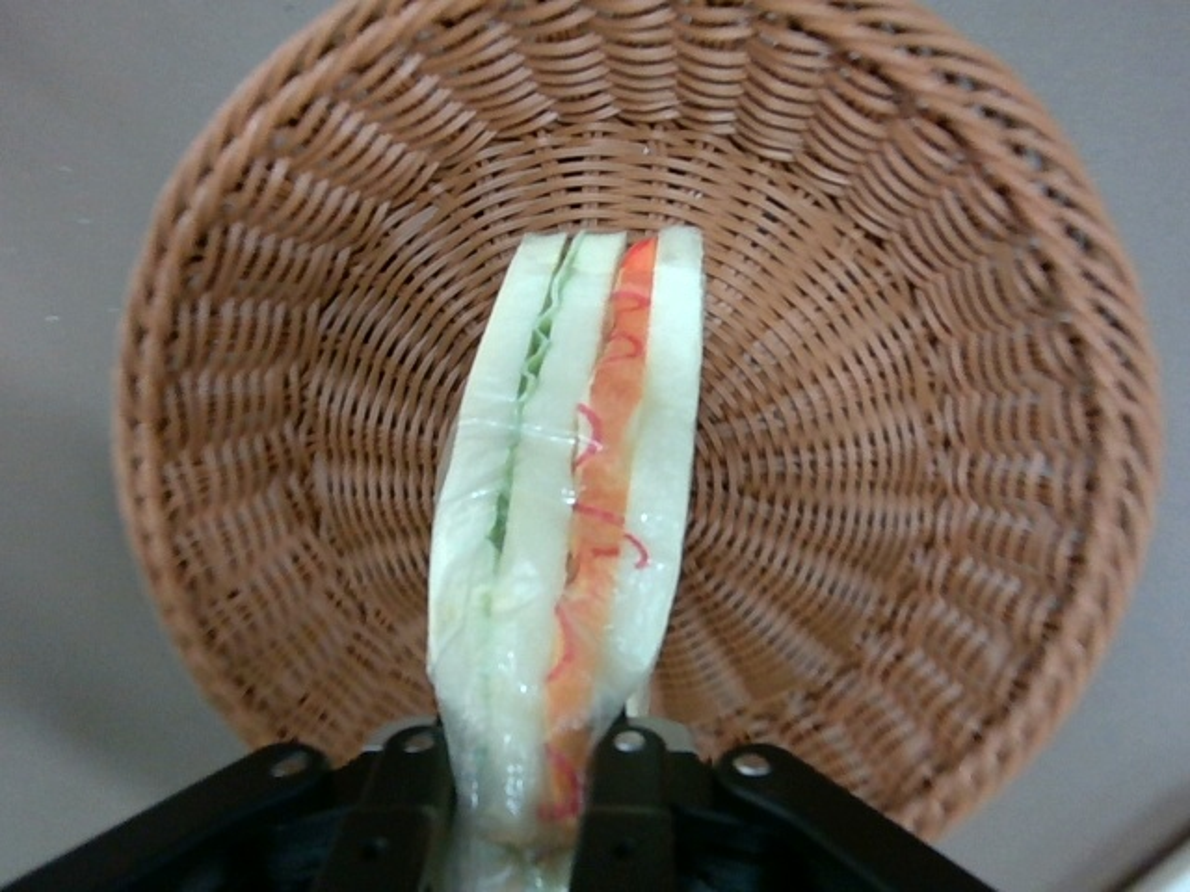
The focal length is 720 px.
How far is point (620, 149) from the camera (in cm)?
22.0
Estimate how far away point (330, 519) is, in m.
0.258
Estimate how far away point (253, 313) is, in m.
0.221
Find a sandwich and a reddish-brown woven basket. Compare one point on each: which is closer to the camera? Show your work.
Sandwich: pixel (568, 539), depth ≈ 13.8 cm
Reddish-brown woven basket: pixel (893, 411), depth ≈ 23.0 cm
Comparison: 13.8 < 23.0
Closer to the camera: sandwich
